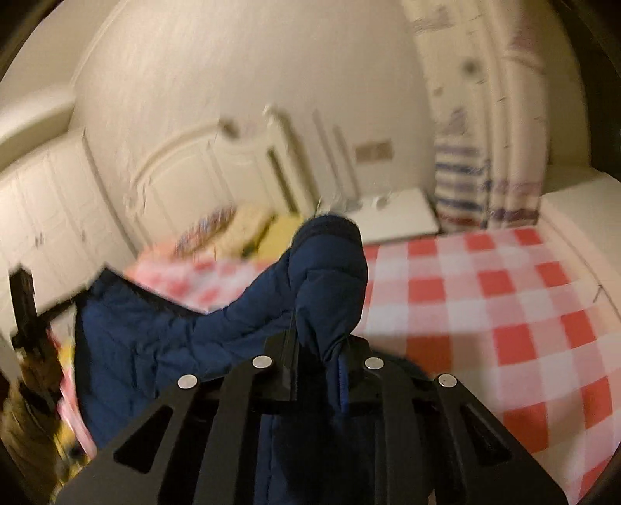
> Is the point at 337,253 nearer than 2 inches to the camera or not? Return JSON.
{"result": false}
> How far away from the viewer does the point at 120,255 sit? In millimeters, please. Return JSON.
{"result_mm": 1753}
